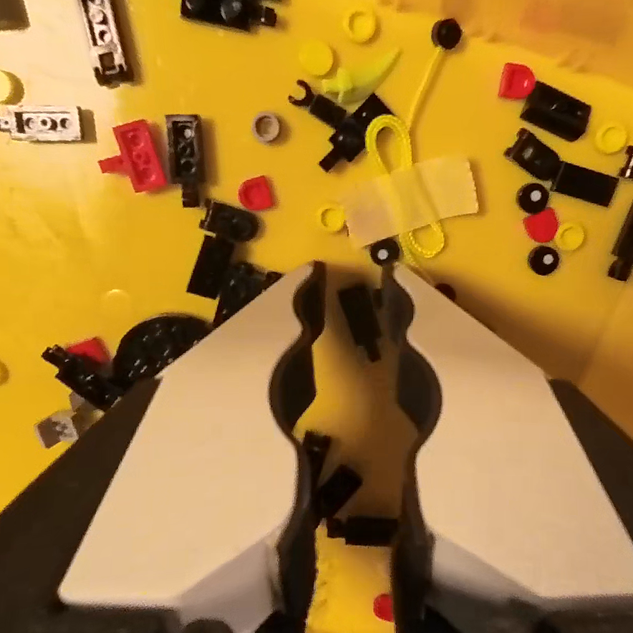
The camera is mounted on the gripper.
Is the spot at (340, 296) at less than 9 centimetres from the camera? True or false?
False.

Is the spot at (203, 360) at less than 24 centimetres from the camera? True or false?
True.

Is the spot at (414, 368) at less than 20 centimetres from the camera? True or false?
True.

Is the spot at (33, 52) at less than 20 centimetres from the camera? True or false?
True.

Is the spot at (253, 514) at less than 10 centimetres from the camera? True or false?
True.

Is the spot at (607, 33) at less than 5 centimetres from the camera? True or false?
False.

